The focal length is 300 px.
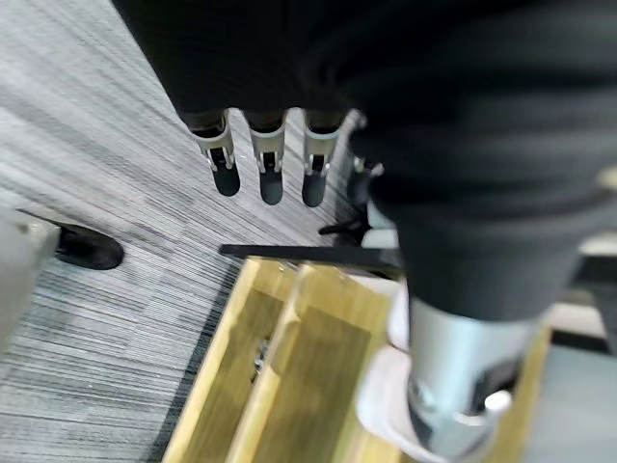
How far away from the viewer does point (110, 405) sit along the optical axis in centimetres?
58.5

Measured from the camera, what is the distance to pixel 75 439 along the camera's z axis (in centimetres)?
55.2

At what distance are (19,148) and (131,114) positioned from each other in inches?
7.28

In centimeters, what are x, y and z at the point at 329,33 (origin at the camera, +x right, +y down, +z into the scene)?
(0.2, -3.6, 5.0)

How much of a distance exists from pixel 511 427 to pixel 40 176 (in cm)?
80.1

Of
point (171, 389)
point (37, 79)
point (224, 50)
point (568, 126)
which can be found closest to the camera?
point (568, 126)

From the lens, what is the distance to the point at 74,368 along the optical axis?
1.796 ft

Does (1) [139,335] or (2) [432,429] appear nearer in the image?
(2) [432,429]

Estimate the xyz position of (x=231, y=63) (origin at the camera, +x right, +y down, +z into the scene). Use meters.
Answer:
(-0.020, -0.044, 0.072)

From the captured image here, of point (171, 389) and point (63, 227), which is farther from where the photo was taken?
point (171, 389)

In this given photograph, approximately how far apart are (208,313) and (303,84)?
691 mm

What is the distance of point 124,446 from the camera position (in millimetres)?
603

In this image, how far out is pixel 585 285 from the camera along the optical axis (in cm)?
22.9

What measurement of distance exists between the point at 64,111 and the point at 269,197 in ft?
1.787

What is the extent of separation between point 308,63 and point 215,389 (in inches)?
25.81

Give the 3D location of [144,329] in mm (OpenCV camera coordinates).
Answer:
(-346, 162, 617)

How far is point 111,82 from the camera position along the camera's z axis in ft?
1.833

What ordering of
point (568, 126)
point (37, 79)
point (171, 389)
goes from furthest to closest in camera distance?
point (171, 389), point (37, 79), point (568, 126)

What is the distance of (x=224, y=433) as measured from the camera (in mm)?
613

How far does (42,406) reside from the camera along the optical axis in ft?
1.706

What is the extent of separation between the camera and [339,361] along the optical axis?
53.8cm

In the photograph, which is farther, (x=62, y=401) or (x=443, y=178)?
(x=62, y=401)

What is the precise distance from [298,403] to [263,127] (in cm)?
46.6
